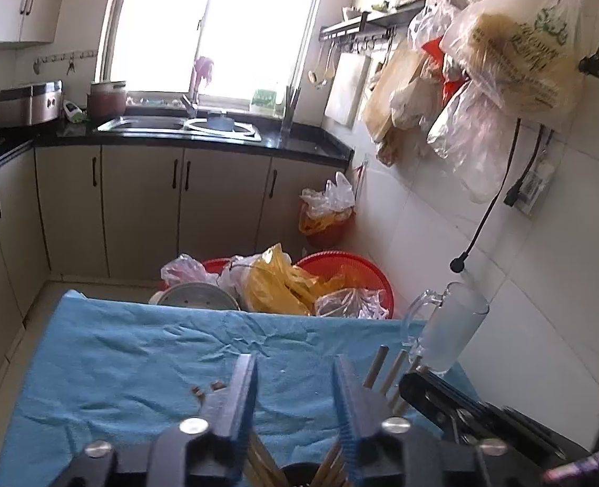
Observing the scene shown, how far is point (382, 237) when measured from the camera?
1.085m

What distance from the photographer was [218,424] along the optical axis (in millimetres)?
78

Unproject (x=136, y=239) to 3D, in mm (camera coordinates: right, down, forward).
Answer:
(-760, -34, 1385)

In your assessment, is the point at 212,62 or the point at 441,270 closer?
the point at 441,270

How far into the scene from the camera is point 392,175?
1.060 metres

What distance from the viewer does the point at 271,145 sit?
1330 mm

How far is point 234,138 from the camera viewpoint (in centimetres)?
132.1

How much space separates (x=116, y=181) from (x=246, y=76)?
973 mm

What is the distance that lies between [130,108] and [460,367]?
1.885 metres

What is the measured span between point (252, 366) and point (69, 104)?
195.9cm

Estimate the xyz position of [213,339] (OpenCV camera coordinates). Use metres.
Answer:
(-0.128, 0.140, 0.453)

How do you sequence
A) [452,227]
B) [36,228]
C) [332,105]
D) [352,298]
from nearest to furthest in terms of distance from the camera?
[452,227], [352,298], [36,228], [332,105]

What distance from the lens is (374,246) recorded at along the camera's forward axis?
1.129 metres

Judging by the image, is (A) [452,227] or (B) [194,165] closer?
(A) [452,227]

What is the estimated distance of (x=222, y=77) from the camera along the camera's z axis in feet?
5.515

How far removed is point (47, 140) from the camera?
104.3cm

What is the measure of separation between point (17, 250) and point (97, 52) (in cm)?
114.5

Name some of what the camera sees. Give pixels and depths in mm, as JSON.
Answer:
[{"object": "blue cloth", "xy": [113, 367], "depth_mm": 358}]
